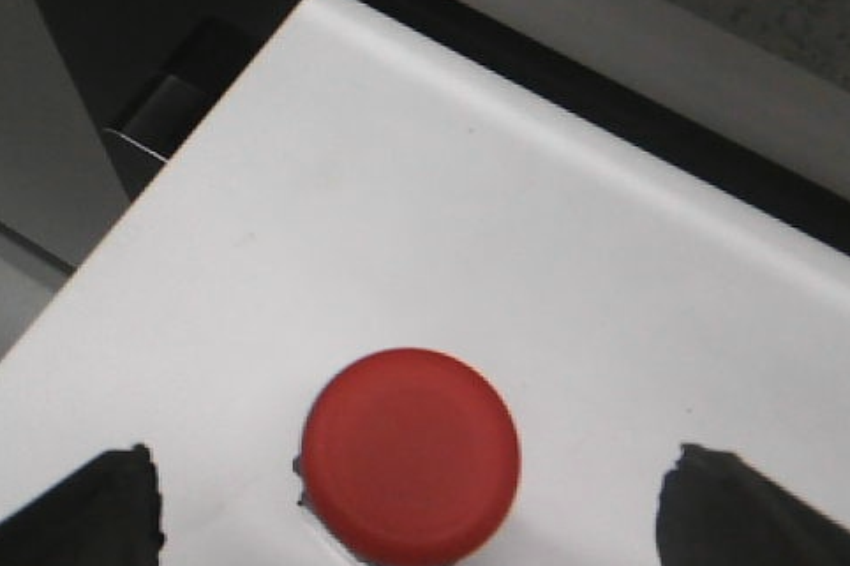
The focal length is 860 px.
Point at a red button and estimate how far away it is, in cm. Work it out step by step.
Pixel: (410, 441)
Endpoints: (333, 380), (489, 536)
Apparent size = √((489 − 333)² + (536 − 380)²) = 221 px
Real size ≈ 3.8 cm
Distance from the camera = focal length × real size ÷ apparent size = 860 × 3.8 ÷ 221 = 14.8 cm
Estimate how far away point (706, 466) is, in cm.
10.9
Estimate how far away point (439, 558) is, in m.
0.143
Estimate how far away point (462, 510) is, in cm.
14.5
